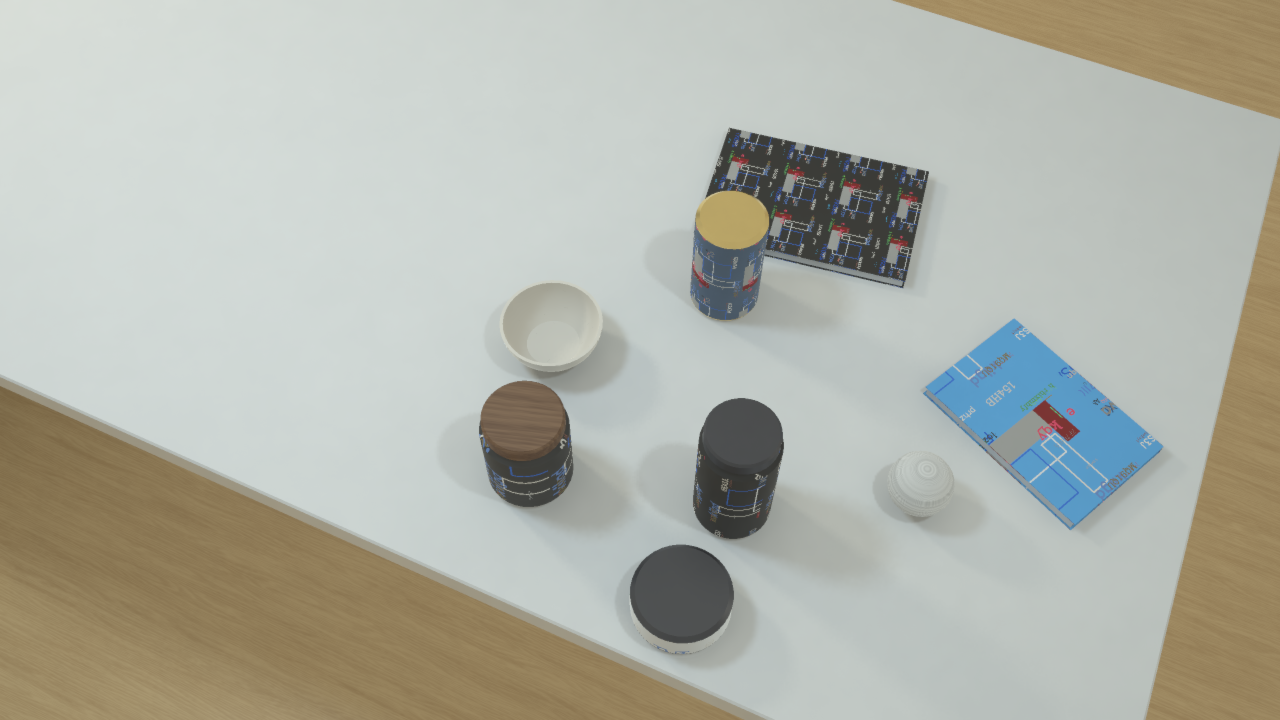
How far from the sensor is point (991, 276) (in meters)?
1.215

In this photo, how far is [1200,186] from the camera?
1.277 meters

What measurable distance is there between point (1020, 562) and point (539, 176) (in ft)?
1.987

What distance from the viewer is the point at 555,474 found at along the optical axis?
1.041 metres

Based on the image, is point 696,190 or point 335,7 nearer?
point 696,190

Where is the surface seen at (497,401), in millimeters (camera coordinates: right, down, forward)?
(-118, 34, 1020)

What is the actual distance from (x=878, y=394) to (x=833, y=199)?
0.223 meters

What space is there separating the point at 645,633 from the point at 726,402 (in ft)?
0.655

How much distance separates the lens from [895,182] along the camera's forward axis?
4.139ft

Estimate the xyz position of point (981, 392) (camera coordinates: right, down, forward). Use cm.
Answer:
(31.3, 3.0, 113.0)

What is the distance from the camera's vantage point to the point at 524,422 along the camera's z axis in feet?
3.314

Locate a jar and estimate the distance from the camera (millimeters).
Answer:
(737, 467), 952 millimeters

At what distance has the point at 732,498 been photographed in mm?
992

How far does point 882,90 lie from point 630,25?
29.3 centimetres

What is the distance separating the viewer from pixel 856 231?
1228mm

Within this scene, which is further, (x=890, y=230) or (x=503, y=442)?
(x=890, y=230)

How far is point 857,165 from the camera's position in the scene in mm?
1273

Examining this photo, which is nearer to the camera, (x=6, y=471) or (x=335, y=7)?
(x=335, y=7)
